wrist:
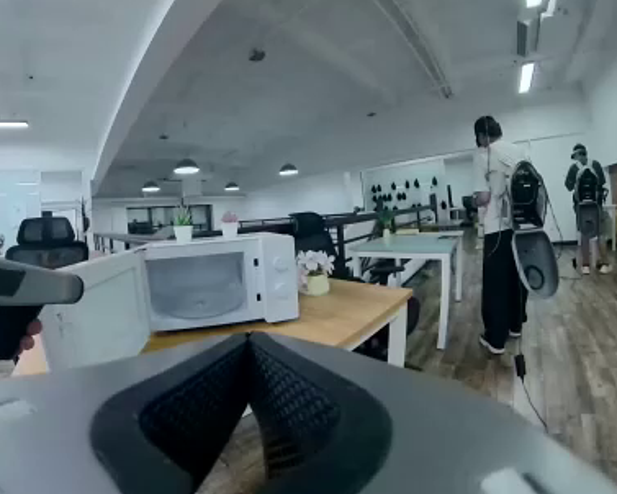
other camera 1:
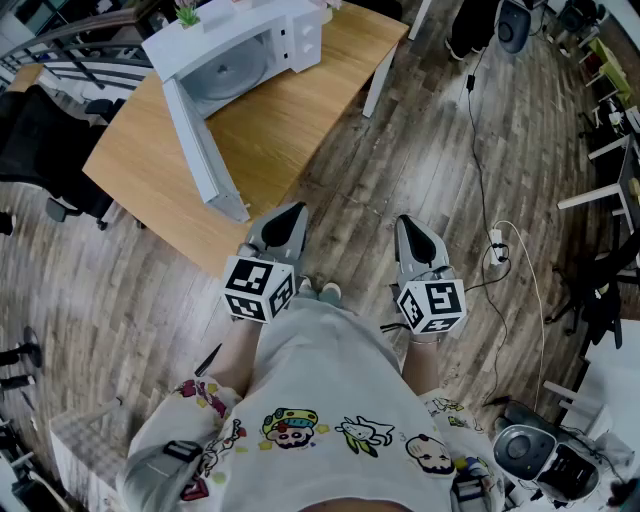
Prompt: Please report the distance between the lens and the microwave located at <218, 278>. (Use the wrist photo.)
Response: Around 0.90 meters.

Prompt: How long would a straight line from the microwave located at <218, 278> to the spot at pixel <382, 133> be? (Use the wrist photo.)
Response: Around 4.81 meters.

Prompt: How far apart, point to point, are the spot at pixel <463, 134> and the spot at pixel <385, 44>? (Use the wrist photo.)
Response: Around 2.46 meters.

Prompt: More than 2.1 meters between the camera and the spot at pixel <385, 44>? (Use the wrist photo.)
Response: Yes.

